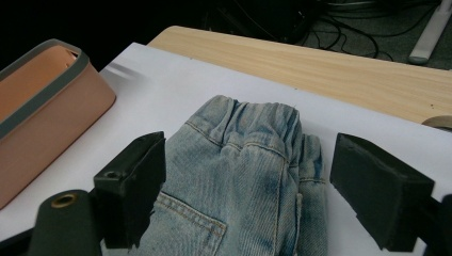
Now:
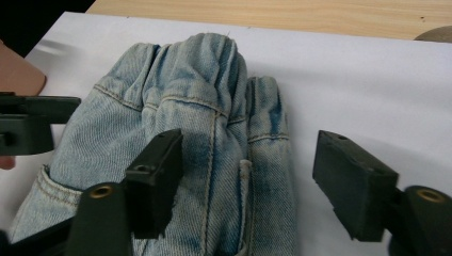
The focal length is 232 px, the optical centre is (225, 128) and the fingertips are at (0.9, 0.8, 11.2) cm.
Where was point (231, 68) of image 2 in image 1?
[294, 130]
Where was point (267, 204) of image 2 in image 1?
[307, 228]
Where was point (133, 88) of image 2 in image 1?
[218, 129]
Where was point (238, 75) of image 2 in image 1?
[296, 133]
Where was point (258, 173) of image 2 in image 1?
[302, 205]
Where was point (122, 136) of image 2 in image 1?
[205, 162]
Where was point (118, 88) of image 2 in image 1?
[206, 127]
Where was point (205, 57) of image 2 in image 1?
[278, 120]
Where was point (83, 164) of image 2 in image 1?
[179, 178]
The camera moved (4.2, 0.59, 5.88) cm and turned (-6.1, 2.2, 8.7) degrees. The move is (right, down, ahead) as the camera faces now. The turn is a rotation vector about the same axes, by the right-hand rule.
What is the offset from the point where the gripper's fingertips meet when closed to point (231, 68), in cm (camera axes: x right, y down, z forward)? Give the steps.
Same point in image 1: (294, 130)
Lens distortion: small
Corrected for the turn = (294, 130) rotated by (6.1, -2.2, -8.7) degrees = (283, 96)
Shift in x = 283 - 231 = 52 px
Pixels from centre = 283 - 225 = 58 px
Depth = (focal length × move right - pixels from centre × move ahead) / shift = (232 × 4.2 - 58 × 5.88) / 52 = (974.4 - 341.04) / 52 = 633.36 / 52 = 12.2 cm
Right of the camera = (x - centre x) × depth / focal length = (231 - 225) × 12.2 / 232 = 0.3 cm
Down from the camera = (y - centre y) × depth / focal length = (68 - 128) × 12.2 / 232 = -3.2 cm
Offset = (right, down, depth) - fingertips = (0.3, -3.2, 12.2) - (0.9, 0.8, 11.2) = (-0.6, -4.0, 1.0) cm
Between the fingers? no
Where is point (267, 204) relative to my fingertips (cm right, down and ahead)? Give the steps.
Same point in image 1: (307, 228)
Lens distortion: small
Corrected for the turn = (307, 228) rotated by (6.1, -2.2, -8.7) degrees = (306, 187)
Shift in x = 306 - 267 = 39 px
Pixels from centre = 306 - 225 = 81 px
Depth = (focal length × move right - pixels from centre × move ahead) / shift = (232 × 4.2 - 81 × 5.88) / 39 = (974.4 - 476.28) / 39 = 498.12 / 39 = 12.8 cm
Right of the camera = (x - centre x) × depth / focal length = (267 - 225) × 12.8 / 232 = 2.3 cm
Down from the camera = (y - centre y) × depth / focal length = (204 - 128) × 12.8 / 232 = 4.2 cm
Offset = (right, down, depth) - fingertips = (2.3, 4.2, 12.8) - (0.9, 0.8, 11.2) = (1.4, 3.4, 1.6) cm
Between the fingers? no
